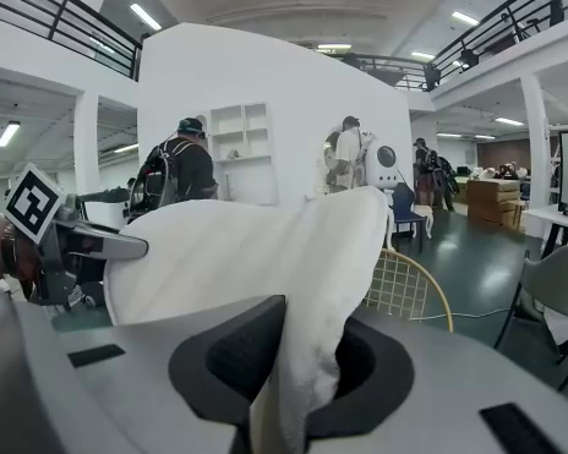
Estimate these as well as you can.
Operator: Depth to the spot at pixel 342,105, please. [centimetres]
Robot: The spot at pixel 342,105 appears at a camera distance of 193.2 centimetres.
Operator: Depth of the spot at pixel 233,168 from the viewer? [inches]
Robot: Along the camera's viewing axis, the spot at pixel 233,168 is 88.9 inches out.
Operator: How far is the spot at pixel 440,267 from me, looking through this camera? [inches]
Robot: The camera sees the spot at pixel 440,267 at a depth of 58.7 inches.
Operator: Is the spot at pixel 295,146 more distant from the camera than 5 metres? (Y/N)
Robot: N
